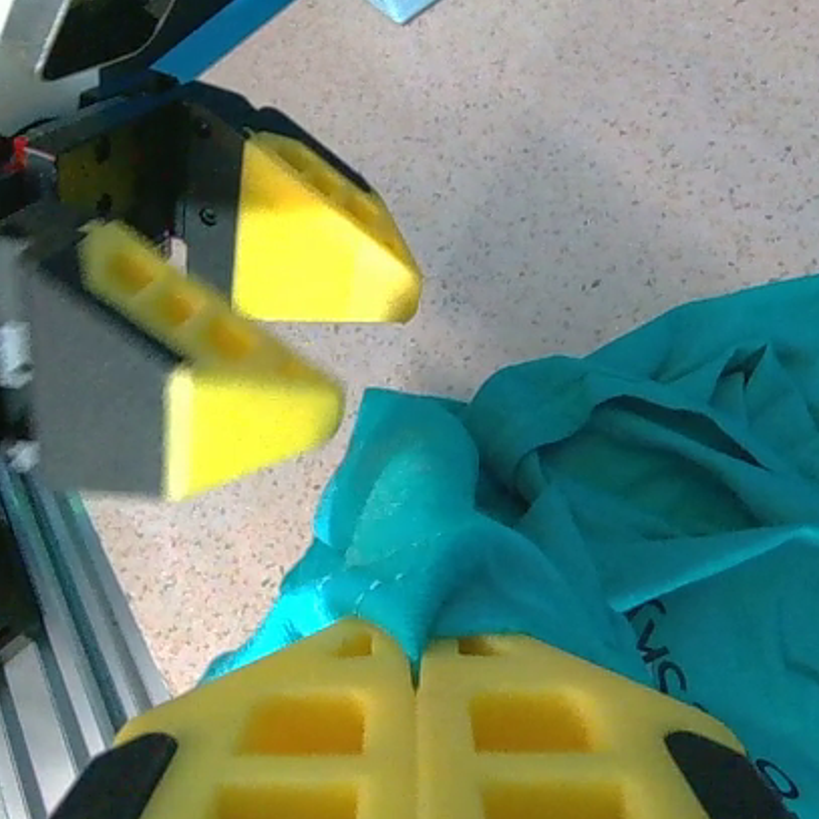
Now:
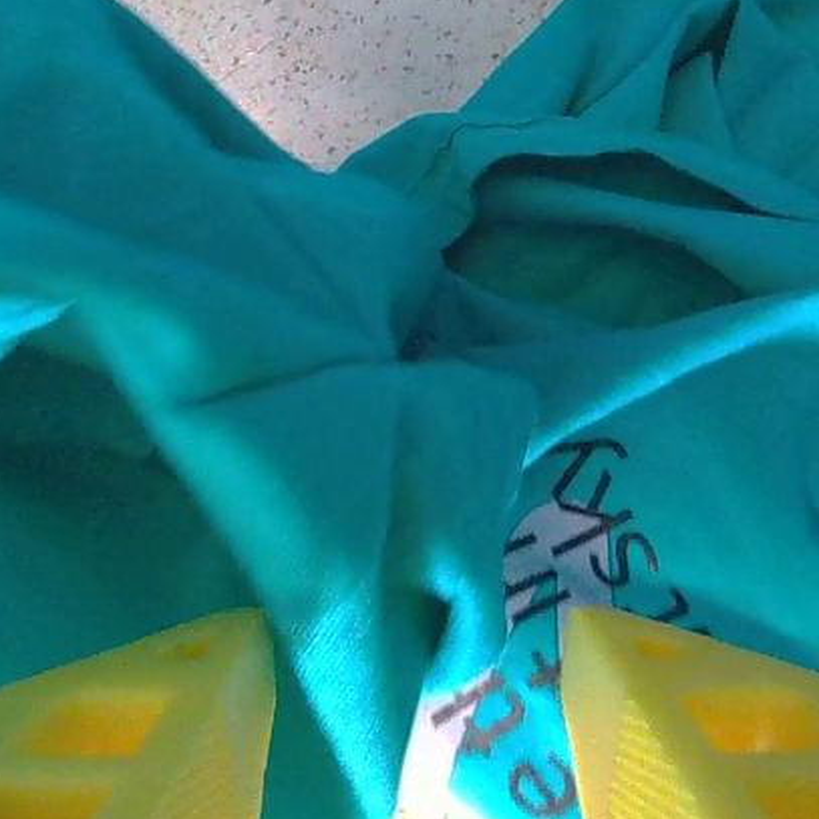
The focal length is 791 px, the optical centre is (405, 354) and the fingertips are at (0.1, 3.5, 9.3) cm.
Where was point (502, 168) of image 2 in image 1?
[616, 401]
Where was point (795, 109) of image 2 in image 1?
[788, 418]
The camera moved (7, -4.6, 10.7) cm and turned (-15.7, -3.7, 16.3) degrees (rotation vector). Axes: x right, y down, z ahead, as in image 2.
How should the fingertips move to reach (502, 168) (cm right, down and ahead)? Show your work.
Same point in image 1: (616, 401)
Lens distortion: small
Corrected for the turn = (616, 401) rotated by (15.7, 3.7, -16.3) degrees = (652, 110)
Disparity in x = 652 − 502 = 150 px
Pixels from centre = 652 − 405 = 247 px
Depth = (focal length × move right − pixels from centre × move ahead) ÷ disparity = (791 × 7 − 247 × 10.7) ÷ 150 = (5537 − 2642.9) ÷ 150 = 2894.1 ÷ 150 = 19.3 cm
Right of the camera = (x − centre x) × depth ÷ focal length = (502 − 405) × 19.3 ÷ 791 = 2.4 cm
Down from the camera = (y − centre y) × depth ÷ focal length = (168 − 354) × 19.3 ÷ 791 = -4.5 cm
Offset = (right, down, depth) − fingertips = (2.4, -4.5, 19.3) − (0.1, 3.5, 9.3) = (2.3, -8.0, 10.0) cm
Between the fingers? no
